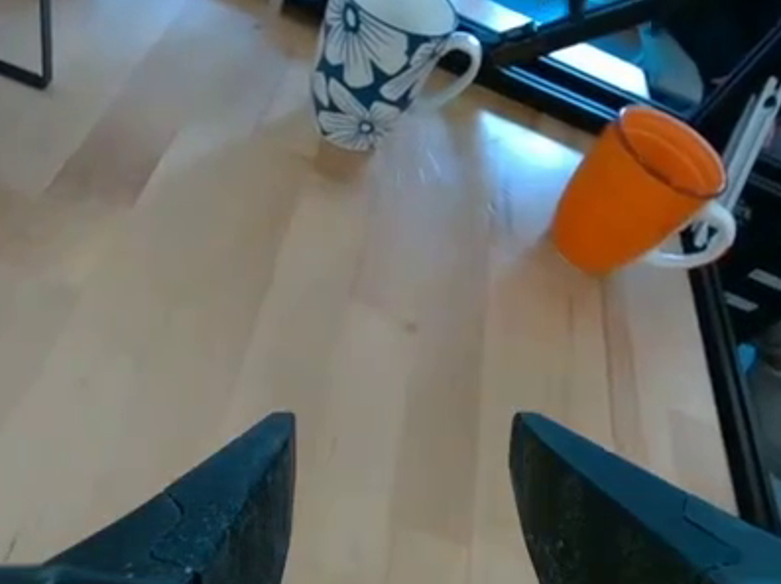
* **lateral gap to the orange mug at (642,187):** Right 8 in.
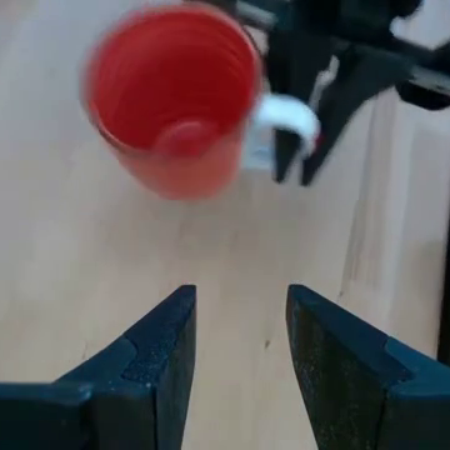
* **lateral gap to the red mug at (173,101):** Left 1 in.
